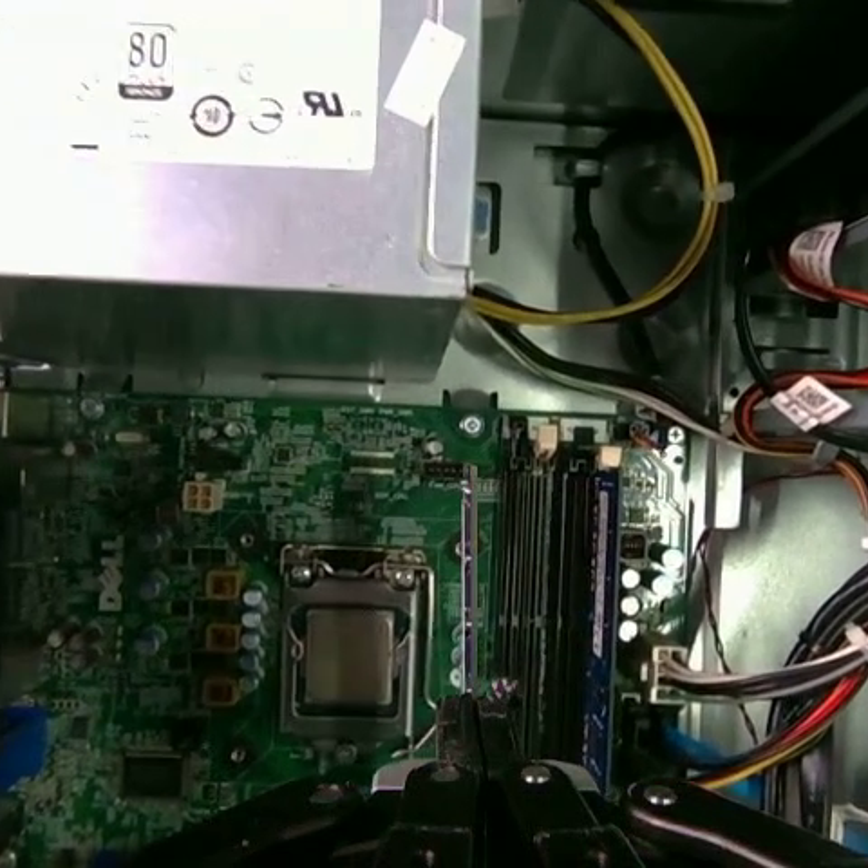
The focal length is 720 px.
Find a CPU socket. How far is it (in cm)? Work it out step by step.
Position in the image: (351, 601)
Endpoints: (350, 740), (357, 548)
Size in the image = √((357 - 350)² + (740 - 548)²) = 192 px
Actual size ≈ 6.6 cm
Depth = focal length · actual size / size in the image = 720 · 6.6 / 192 = 24.8 cm
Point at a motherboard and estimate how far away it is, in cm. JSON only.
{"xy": [255, 586], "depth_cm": 24.6}
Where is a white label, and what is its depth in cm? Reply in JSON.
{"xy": [427, 67], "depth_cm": 11.1}
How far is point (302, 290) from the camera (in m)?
0.11
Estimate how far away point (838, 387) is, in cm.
20.6
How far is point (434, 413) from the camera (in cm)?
25.4
